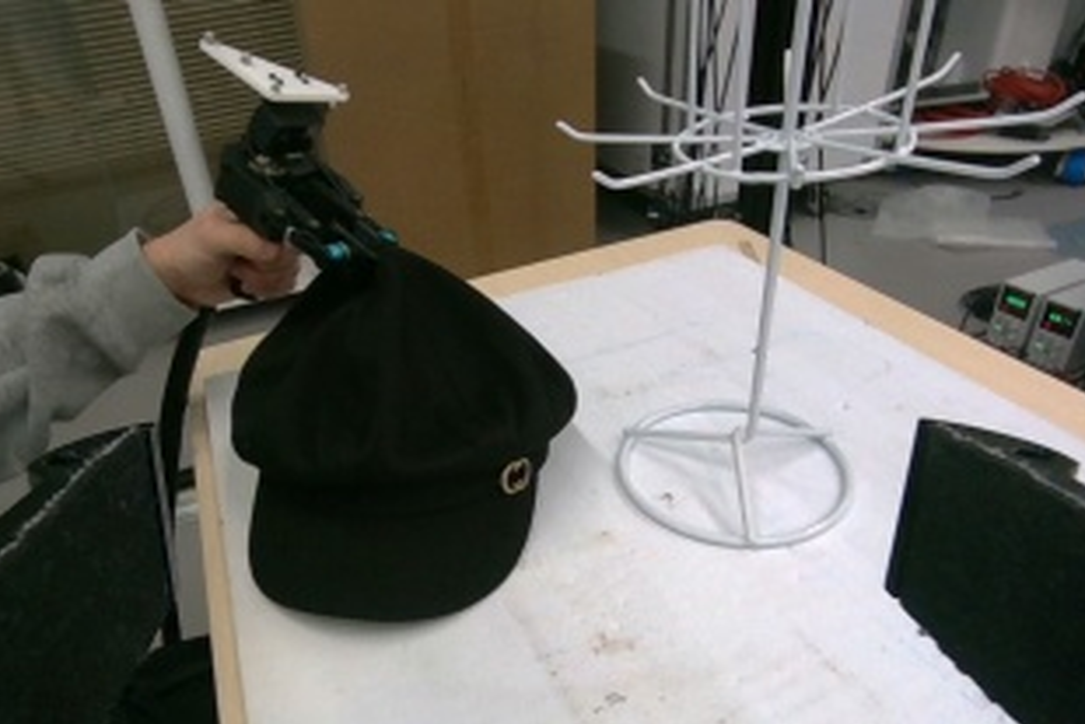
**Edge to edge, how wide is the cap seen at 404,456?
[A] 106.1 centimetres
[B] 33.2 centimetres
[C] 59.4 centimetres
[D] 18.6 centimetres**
[D] 18.6 centimetres

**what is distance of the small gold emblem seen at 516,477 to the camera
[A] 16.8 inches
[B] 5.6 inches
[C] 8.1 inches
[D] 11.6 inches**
[A] 16.8 inches

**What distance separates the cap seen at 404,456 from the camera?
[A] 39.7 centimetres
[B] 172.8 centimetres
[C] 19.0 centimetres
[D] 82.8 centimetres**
[A] 39.7 centimetres

